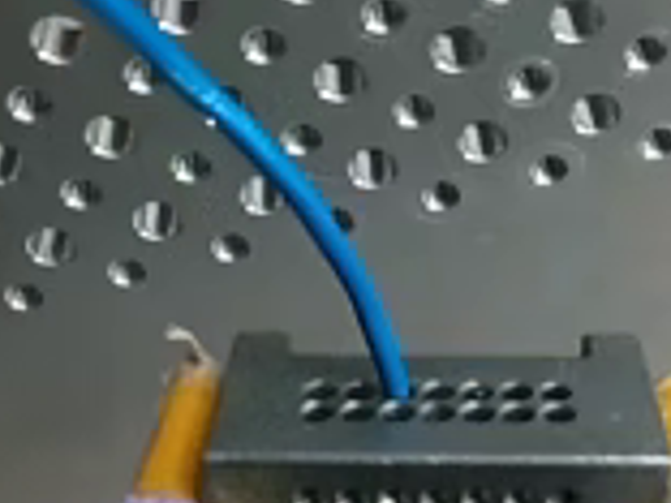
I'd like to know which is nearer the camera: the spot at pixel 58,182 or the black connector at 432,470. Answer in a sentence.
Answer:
Comparing how far the spot at pixel 58,182 and the black connector at 432,470 are from the camera, the nearer is the black connector at 432,470.
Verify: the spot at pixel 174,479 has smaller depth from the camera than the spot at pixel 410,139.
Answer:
Yep.
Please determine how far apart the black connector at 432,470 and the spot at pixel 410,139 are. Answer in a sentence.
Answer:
Measured in 3D, the distance from the black connector at 432,470 to the spot at pixel 410,139 is 0.118 metres.
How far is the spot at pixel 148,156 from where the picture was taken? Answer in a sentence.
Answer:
The picture puts the spot at pixel 148,156 at a depth of 0.224 metres.
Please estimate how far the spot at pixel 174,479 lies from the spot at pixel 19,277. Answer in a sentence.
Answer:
The spot at pixel 19,277 lies at a distance from the spot at pixel 174,479 of about 0.134 metres.
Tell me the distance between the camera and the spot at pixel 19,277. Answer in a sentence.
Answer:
The spot at pixel 19,277 lies at roughly 0.242 metres from the camera.
